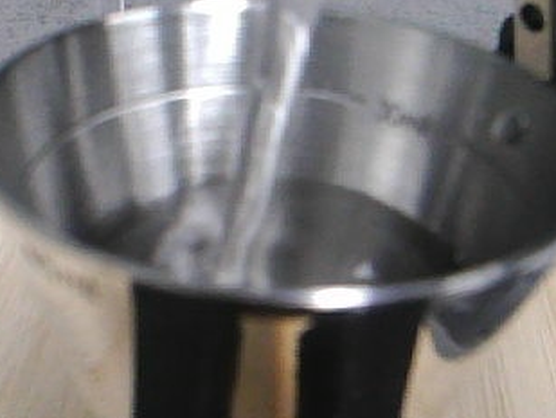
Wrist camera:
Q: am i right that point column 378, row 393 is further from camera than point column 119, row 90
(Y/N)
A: N
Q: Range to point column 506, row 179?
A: 10.8 centimeters, roughly.
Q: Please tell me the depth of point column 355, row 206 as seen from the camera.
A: I'd estimate 13.0 centimeters.
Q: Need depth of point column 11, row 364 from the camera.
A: 22.6 centimeters or so.
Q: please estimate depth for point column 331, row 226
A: Estimated at 13.1 centimeters.
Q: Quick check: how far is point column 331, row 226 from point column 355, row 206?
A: About 0.5 centimeters.
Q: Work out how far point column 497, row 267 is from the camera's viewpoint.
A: Looks like 7.0 centimeters.
